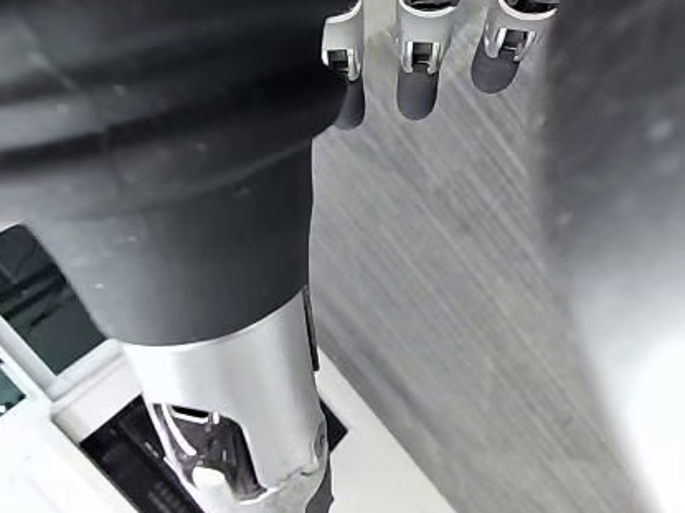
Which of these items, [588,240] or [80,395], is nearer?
[588,240]

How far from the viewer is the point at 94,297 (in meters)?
0.062

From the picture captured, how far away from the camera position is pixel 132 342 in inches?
2.57

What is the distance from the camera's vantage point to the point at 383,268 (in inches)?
46.90

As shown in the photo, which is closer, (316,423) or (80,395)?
(316,423)

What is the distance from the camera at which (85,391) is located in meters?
1.438

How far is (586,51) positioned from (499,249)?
87.7 centimetres

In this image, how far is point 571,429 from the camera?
109.2 centimetres

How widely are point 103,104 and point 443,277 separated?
3.424 ft

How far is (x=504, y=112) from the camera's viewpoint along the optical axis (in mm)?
734

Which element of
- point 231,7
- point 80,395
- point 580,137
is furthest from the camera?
point 80,395

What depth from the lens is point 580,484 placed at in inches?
47.69

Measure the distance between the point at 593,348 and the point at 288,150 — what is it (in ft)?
0.188

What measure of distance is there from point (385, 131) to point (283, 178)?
0.884 meters

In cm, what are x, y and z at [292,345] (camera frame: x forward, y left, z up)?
(7.5, 0.7, -1.3)

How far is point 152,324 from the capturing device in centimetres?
6.3

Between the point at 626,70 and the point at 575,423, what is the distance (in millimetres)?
1174

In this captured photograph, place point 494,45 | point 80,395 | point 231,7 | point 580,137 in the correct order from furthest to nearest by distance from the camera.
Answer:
point 80,395
point 494,45
point 580,137
point 231,7

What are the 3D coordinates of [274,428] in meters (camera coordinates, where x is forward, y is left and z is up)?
(0.078, 0.011, -0.027)

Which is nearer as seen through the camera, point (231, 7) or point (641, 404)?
point (231, 7)

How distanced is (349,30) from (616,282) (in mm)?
96

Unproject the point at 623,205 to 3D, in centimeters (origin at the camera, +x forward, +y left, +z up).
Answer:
(6.2, -3.5, 0.6)

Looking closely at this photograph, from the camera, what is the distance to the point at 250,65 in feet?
0.174
